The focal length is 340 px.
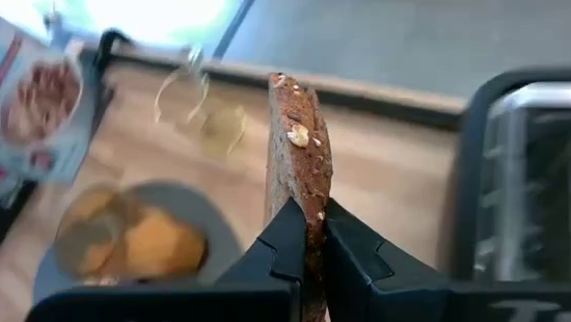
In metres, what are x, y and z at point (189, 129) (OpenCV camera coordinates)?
(-0.162, -0.053, 0.569)

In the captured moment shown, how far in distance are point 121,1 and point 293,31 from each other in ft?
4.700

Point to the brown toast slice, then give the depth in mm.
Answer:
(298,129), 103 mm

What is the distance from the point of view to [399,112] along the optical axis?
425 millimetres

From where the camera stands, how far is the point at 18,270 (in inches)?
22.58

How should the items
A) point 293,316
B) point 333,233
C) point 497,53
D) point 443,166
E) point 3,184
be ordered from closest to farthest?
point 293,316 → point 333,233 → point 443,166 → point 3,184 → point 497,53

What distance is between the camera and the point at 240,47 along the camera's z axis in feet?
5.582

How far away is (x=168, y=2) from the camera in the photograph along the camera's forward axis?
2101 mm

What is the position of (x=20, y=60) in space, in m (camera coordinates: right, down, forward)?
(-0.396, -0.149, 0.496)

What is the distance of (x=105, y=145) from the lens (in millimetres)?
617

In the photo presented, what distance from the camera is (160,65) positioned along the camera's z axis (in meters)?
0.647

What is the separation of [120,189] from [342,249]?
562mm

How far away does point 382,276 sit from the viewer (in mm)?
61

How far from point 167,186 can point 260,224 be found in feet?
0.579

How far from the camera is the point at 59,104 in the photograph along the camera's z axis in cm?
56.0

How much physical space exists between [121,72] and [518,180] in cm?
71.2

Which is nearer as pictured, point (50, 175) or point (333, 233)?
point (333, 233)

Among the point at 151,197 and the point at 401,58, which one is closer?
the point at 151,197
